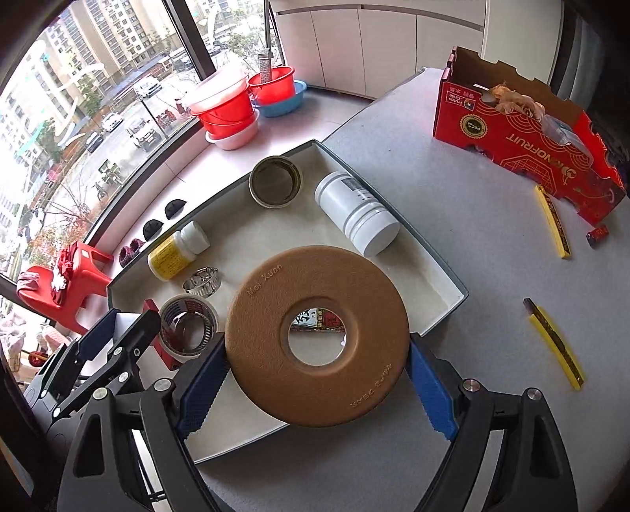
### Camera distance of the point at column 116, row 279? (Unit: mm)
~202 mm

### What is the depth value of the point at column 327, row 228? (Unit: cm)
~22 cm

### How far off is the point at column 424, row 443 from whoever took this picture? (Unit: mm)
~138 mm

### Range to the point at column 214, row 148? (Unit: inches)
~48 in

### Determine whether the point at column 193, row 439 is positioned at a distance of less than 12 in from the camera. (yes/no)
yes

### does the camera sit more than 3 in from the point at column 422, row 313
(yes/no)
yes

